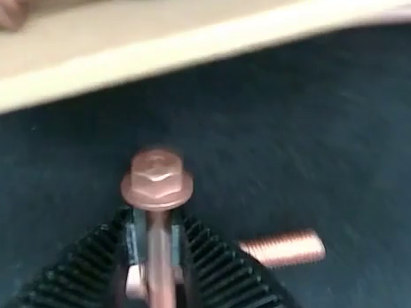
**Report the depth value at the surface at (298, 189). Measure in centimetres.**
approximately 15.2 centimetres

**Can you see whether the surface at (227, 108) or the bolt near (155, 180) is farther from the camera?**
the surface at (227, 108)

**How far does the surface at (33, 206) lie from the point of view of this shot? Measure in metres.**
approximately 0.153 metres

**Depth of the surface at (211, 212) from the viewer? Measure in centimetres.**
approximately 15.5 centimetres

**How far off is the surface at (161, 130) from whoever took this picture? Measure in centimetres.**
approximately 14.1 centimetres

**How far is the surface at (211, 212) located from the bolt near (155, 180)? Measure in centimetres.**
approximately 4.7 centimetres

